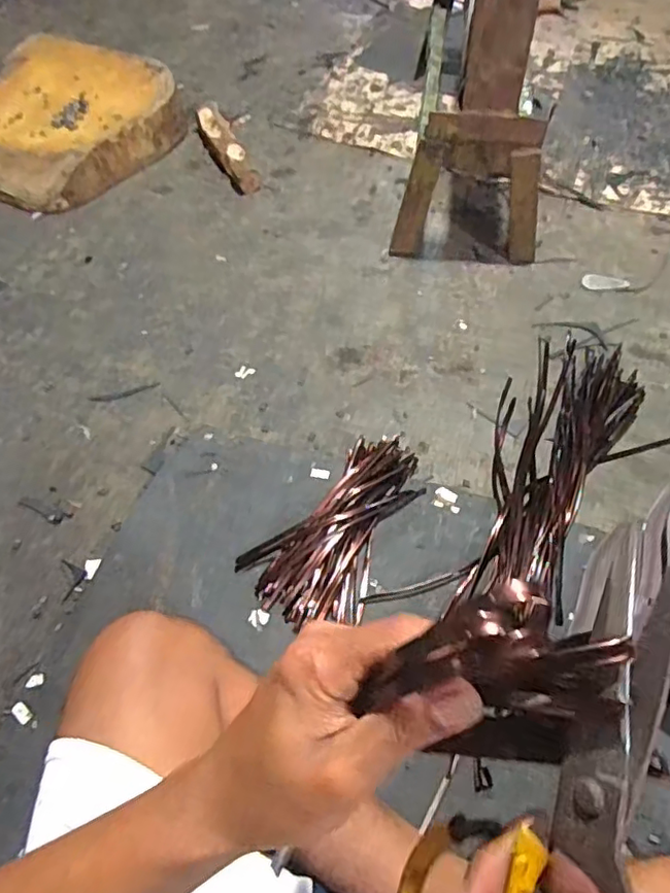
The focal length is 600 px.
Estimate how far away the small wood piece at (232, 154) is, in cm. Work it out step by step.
Opposite edges: (201, 106), (252, 193)
Physical size ≈ 20.5 cm
Size in the image = √((252 − 201)² + (193 − 106)²) = 101 px
Depth = focal length × physical size / size in the image = 600 × 20.5 / 101 = 121.8 cm
